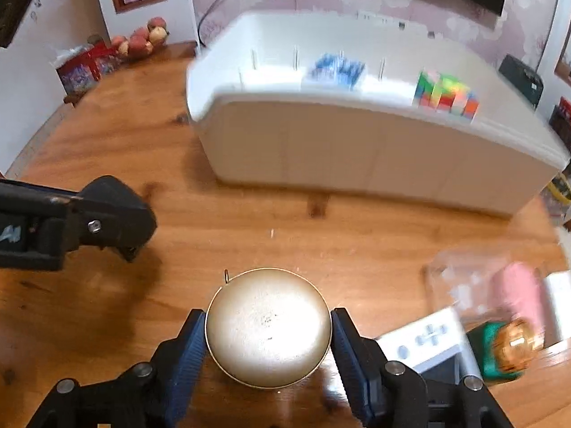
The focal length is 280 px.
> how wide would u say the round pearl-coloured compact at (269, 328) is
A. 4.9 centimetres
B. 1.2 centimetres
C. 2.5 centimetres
A. 4.9 centimetres
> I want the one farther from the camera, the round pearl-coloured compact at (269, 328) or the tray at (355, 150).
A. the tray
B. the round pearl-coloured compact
A. the tray
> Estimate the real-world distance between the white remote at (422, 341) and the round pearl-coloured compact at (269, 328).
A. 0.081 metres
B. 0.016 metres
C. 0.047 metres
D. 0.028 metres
A. 0.081 metres
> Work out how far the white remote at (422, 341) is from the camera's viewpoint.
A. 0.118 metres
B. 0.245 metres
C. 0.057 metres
A. 0.118 metres
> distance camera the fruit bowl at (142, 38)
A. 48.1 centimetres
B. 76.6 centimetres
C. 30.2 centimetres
B. 76.6 centimetres
